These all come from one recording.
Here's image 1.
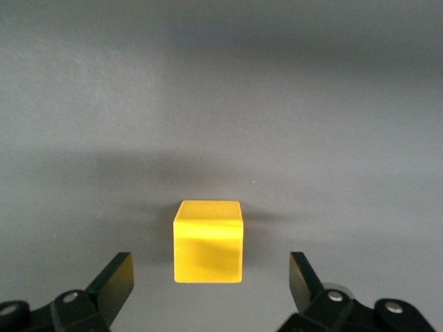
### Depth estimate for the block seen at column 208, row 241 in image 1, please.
18.7 centimeters.

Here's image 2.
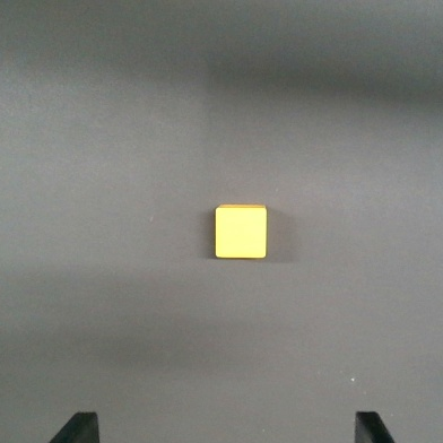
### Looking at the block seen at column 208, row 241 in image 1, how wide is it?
4.9 centimeters.

